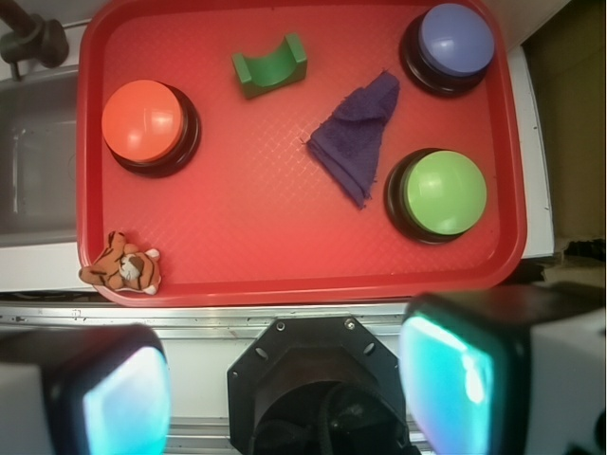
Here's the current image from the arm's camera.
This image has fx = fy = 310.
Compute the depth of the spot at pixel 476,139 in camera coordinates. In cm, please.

30.2 centimeters

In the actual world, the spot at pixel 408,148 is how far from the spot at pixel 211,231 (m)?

0.203 meters

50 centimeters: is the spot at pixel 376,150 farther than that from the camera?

no

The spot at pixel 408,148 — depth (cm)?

29.6 centimeters

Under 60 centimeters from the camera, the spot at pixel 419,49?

yes

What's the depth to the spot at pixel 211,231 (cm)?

28.8 centimeters

